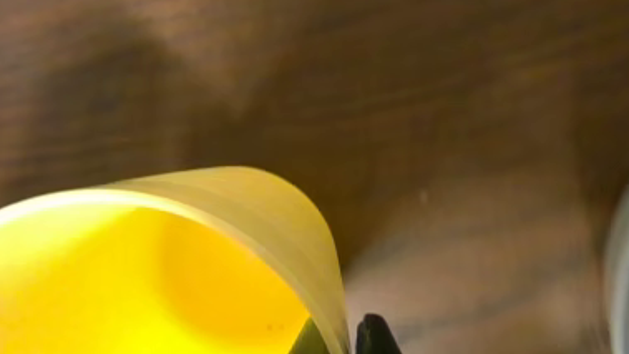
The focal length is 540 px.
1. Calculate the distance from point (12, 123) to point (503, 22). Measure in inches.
6 inches.
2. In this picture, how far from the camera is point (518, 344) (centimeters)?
16 centimeters.
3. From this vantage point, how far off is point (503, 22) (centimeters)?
15 centimeters.
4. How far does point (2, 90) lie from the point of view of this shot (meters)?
0.19 meters.
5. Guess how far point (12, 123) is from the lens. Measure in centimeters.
19 centimeters.
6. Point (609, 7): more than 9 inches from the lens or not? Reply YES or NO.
NO.
